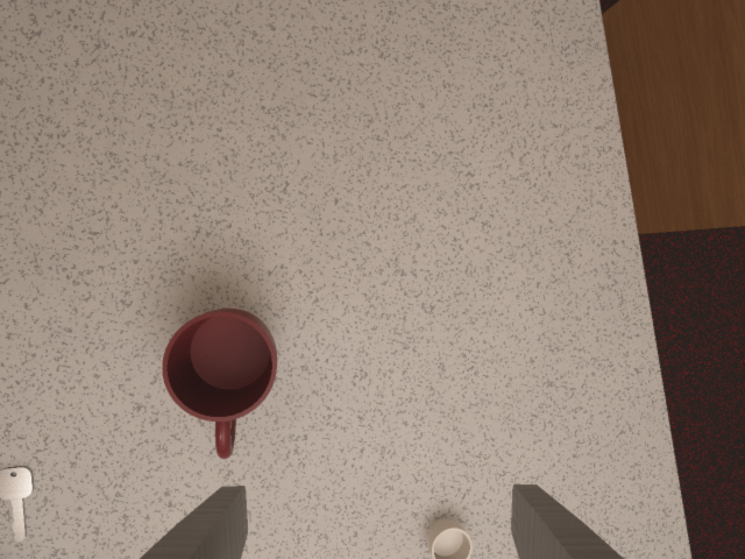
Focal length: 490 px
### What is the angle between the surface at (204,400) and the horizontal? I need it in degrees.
About 87°.

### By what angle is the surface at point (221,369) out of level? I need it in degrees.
About 0°.

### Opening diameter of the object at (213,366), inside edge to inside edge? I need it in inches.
About 2.6in.

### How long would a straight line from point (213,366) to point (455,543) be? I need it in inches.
About 9.6in.

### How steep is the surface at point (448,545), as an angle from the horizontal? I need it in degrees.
About 0°.

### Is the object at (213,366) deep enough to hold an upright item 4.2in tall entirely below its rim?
No.

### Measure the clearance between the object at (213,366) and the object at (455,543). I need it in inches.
About 6.9in.

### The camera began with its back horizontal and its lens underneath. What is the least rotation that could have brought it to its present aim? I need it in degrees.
About 10°.

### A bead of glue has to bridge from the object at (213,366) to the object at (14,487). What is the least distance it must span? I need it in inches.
About 5.1in.

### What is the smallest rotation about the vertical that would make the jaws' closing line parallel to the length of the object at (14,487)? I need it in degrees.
About 88°.

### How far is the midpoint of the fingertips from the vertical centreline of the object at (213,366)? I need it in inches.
About 2.6in.

